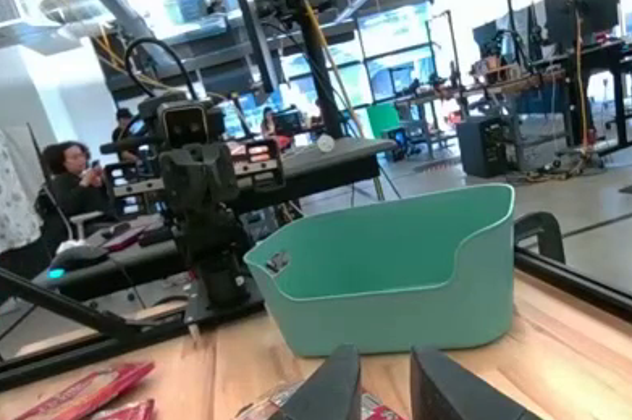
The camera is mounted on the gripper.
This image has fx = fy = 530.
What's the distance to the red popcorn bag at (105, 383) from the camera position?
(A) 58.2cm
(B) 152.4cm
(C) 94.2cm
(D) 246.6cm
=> (A) 58.2cm
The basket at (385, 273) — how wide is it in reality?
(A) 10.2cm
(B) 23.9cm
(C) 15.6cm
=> (B) 23.9cm
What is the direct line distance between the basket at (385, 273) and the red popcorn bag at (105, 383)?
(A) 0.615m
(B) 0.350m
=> (B) 0.350m
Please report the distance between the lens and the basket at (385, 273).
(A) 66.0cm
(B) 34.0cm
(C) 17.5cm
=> (A) 66.0cm
